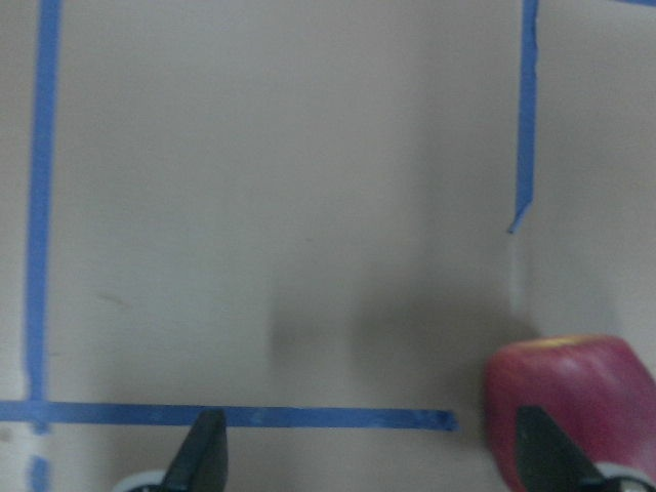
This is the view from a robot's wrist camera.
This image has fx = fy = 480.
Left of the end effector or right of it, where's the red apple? Hmm, right.
